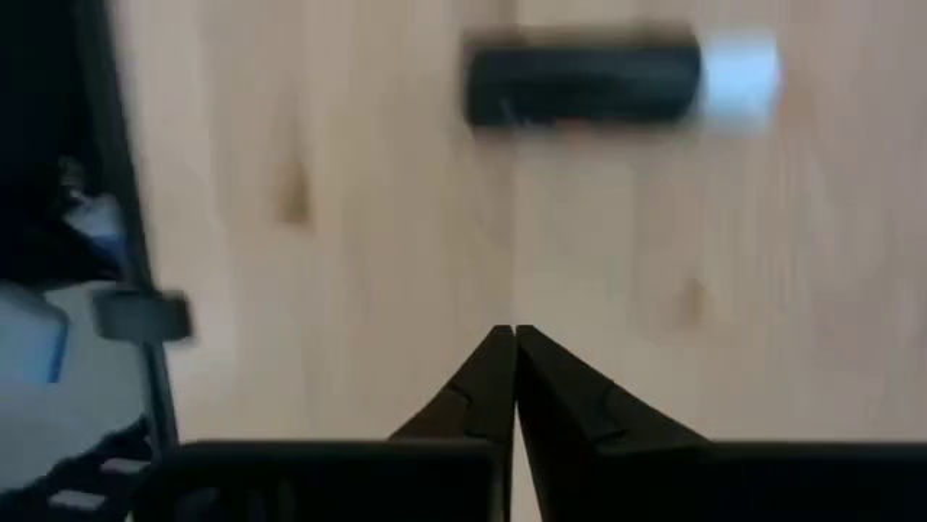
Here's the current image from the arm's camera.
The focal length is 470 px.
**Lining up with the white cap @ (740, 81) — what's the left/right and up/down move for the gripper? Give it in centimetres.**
About 8.8 cm right and 5.8 cm up.

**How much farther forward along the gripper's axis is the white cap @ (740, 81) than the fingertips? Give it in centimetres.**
Roughly 8.3 cm.

